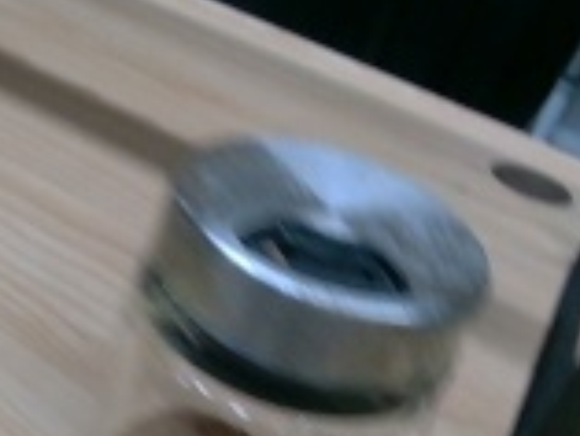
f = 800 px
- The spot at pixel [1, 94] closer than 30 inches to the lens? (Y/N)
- Y
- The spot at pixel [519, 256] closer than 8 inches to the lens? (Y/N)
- N
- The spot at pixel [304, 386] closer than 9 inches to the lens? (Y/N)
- Y
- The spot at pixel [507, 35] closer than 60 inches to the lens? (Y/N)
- N
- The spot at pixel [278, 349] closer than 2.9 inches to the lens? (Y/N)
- N
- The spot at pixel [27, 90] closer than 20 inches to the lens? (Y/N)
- Y
